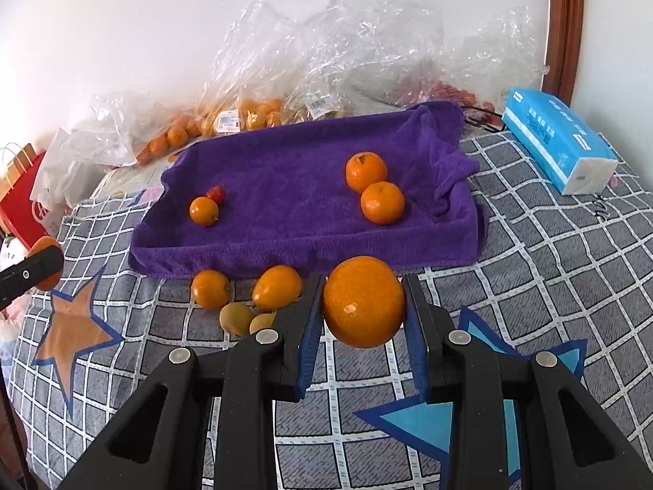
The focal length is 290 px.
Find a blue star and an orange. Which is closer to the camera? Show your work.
Blue star: pixel (414, 423), depth ≈ 14.1 cm
Orange: pixel (364, 300), depth ≈ 9.7 cm
Depths: 9.7 < 14.1
Closer to the camera: orange
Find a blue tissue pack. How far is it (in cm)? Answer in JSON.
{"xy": [577, 160], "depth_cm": 23.6}
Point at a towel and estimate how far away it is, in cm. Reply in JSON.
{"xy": [290, 208], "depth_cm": 29.6}
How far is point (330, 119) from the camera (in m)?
0.370
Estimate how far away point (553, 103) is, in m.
0.304
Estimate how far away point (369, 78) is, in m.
0.379
